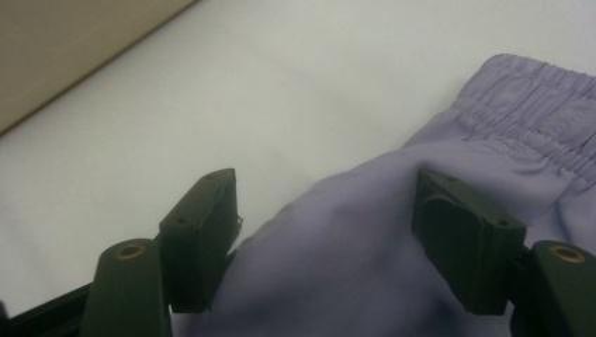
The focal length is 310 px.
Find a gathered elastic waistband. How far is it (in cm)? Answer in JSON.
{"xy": [526, 100], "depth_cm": 11.8}
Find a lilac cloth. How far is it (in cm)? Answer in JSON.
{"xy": [332, 275], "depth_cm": 9.5}
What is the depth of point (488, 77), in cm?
13.0
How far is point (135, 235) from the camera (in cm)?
13.9
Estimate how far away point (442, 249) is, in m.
0.08
